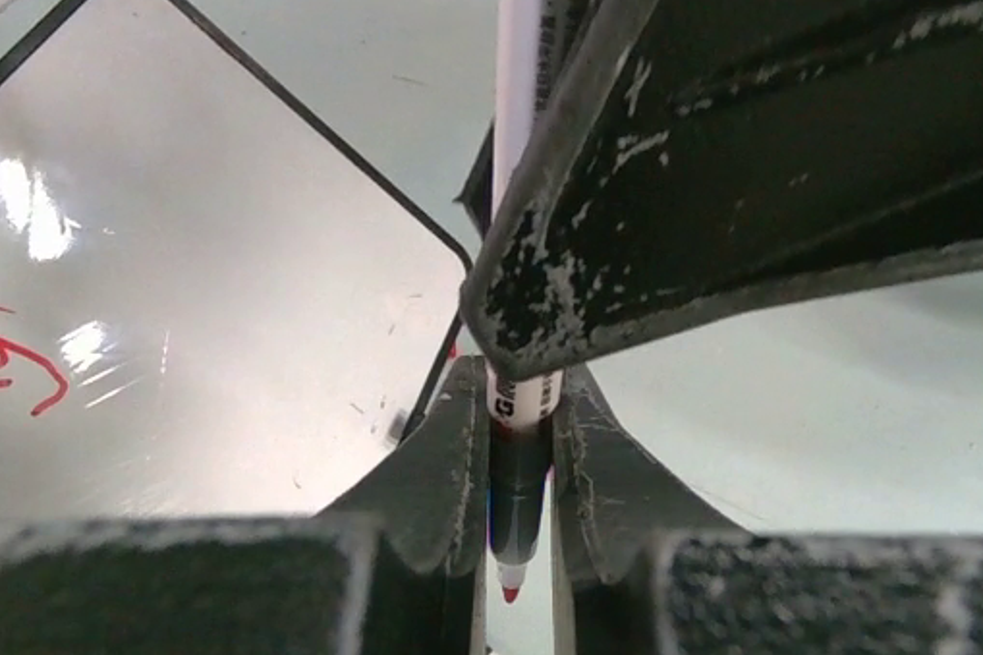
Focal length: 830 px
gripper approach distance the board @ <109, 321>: 0.092 m
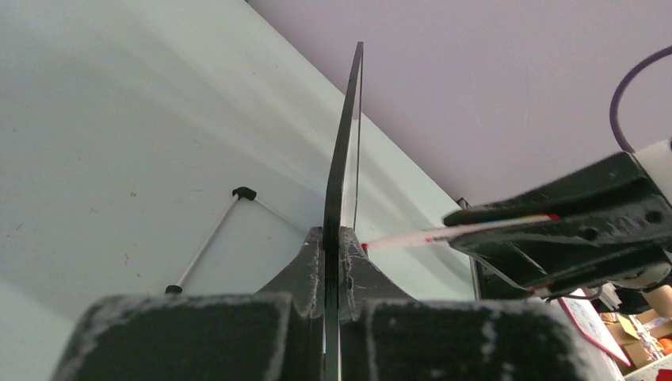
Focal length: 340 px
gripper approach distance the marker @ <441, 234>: 0.037 m
